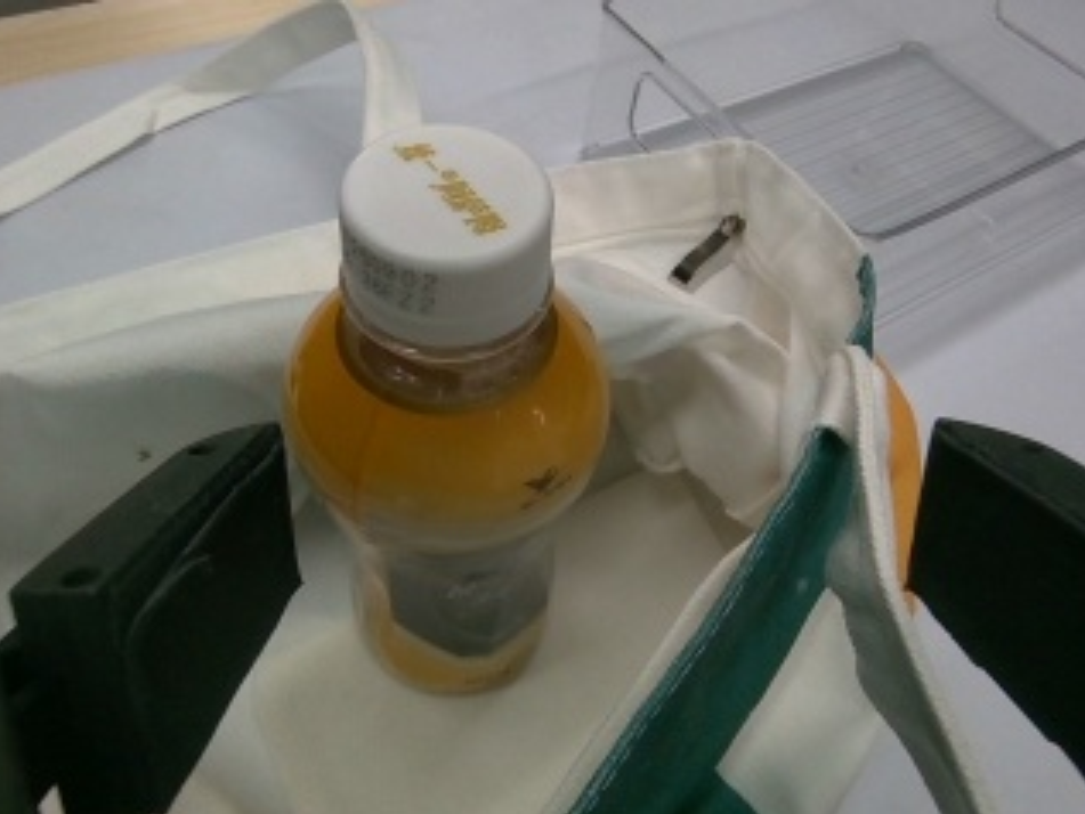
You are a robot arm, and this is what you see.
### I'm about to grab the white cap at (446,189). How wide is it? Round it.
Close to 3 cm.

